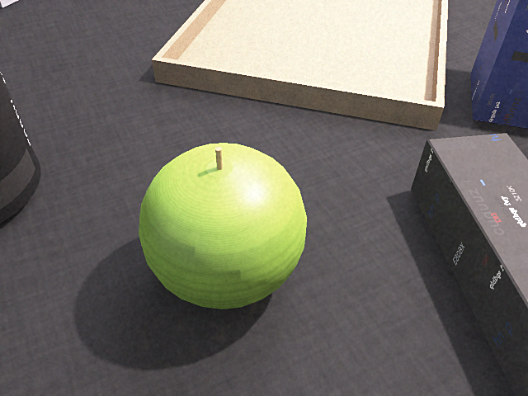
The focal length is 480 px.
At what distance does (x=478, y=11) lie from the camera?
0.460 m

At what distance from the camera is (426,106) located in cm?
31.5

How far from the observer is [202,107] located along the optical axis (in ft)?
1.122

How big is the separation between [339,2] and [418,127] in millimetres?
199

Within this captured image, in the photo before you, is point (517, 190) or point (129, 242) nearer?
point (517, 190)

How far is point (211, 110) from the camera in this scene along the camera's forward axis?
1.116 ft

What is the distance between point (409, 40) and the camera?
1.344 ft

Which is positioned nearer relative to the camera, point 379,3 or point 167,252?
point 167,252

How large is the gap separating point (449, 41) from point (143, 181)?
29.5cm

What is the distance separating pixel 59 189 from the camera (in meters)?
0.282

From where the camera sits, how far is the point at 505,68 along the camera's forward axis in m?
0.304

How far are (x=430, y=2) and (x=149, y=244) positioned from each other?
40.2cm

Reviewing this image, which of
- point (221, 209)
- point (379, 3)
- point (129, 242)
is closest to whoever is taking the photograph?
point (221, 209)

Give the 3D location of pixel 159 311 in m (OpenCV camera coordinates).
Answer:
(-0.049, 0.054, 0.225)

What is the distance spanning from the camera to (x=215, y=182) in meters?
0.188

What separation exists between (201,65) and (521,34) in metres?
0.209

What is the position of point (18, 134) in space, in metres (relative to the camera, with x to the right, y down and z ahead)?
(-0.130, -0.034, 0.253)

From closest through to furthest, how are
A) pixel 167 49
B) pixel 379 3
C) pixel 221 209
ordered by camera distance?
pixel 221 209, pixel 167 49, pixel 379 3

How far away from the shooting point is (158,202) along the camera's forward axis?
0.629 ft

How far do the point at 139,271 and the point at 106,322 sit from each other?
0.031 m

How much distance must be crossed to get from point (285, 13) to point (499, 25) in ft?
0.648

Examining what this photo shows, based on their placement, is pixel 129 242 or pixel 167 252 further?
pixel 129 242

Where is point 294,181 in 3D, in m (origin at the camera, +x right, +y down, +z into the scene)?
(0.019, -0.010, 0.289)
